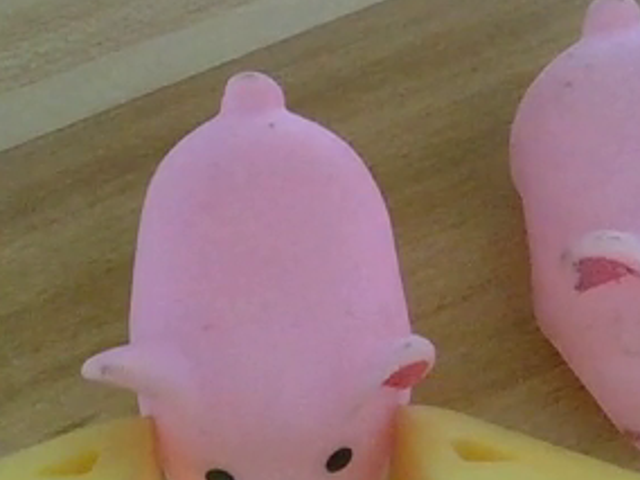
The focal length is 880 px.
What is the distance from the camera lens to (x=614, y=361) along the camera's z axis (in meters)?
0.095

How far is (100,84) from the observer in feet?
0.435

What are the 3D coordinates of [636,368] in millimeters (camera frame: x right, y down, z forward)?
(32, 13, 93)

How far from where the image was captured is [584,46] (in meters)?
0.105

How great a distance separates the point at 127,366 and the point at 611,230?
49mm

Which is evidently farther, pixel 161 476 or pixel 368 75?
pixel 368 75

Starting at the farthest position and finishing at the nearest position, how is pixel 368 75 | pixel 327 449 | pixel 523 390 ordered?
pixel 368 75 > pixel 523 390 > pixel 327 449

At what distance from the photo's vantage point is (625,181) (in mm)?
93

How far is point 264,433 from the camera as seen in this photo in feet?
0.278

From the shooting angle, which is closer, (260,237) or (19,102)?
(260,237)

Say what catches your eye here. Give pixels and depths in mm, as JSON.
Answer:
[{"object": "pink pig", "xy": [264, 291], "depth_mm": 87}]

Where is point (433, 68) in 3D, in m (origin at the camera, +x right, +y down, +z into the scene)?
(0.017, -0.026, 0.131)

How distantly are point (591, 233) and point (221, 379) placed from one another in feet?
0.127

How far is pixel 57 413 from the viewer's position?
11.2 cm

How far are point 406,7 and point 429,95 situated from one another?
1.7cm

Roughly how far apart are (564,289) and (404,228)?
0.094 feet

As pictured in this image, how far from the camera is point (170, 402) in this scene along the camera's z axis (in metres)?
0.086

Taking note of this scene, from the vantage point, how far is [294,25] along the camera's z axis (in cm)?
13.5
